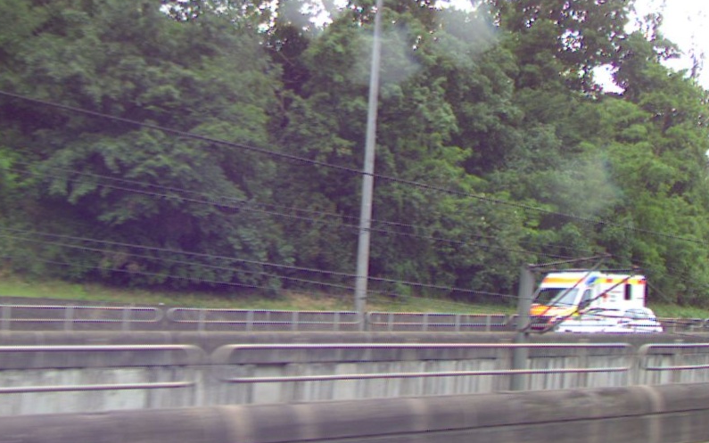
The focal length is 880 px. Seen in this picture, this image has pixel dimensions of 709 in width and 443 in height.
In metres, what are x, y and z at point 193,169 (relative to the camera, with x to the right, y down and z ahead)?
(-4.76, -1.49, 25.71)

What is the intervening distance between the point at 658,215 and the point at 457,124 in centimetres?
1376

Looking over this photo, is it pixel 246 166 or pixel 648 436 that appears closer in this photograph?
pixel 648 436

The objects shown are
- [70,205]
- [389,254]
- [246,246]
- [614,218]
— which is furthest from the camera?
[614,218]

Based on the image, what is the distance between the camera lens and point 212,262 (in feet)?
92.9

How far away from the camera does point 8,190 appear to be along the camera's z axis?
26.2 metres

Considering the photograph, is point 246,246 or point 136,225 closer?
point 136,225

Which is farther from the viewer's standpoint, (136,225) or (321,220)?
(321,220)

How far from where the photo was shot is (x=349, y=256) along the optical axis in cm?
3384

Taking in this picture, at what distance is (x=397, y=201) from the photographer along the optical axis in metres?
33.8

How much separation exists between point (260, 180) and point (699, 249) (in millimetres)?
37007

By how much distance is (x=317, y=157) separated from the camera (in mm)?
31859

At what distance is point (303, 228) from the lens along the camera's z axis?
30.9 m

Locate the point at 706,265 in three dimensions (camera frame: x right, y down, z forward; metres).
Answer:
(21.24, 2.80, 59.68)

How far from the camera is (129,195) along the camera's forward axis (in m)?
25.0

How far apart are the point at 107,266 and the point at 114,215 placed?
2.55 m

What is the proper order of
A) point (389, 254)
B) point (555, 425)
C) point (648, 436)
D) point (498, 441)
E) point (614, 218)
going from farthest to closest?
point (614, 218) > point (389, 254) > point (648, 436) > point (555, 425) > point (498, 441)

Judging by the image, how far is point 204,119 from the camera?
2603 cm

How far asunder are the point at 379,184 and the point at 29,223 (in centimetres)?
1336

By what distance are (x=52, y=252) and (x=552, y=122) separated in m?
32.5

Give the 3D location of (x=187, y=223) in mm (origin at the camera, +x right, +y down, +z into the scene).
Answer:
(-6172, 8, 32173)

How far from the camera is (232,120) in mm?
26652

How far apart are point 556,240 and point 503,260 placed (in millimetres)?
5035
